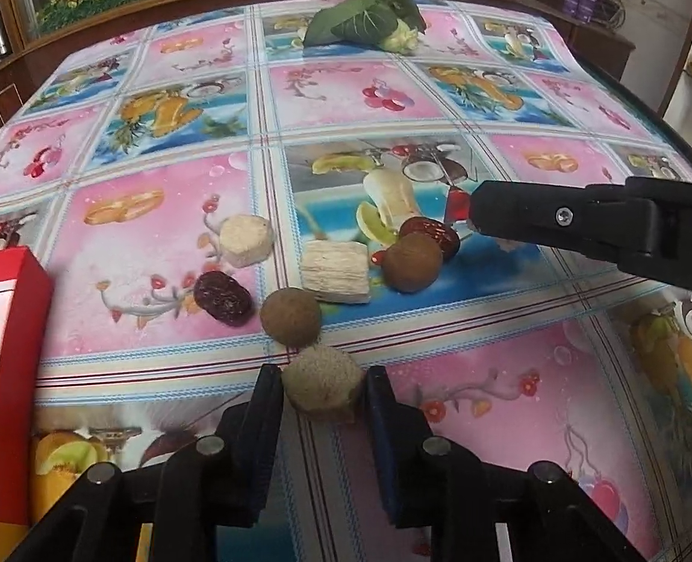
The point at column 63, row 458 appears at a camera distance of 10.3 cm.
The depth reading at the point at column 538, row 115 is 27.9 cm.
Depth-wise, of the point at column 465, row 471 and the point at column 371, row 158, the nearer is the point at column 465, row 471.
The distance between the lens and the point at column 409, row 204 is 19.3 cm.
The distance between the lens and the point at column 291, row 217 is 18.4 cm.
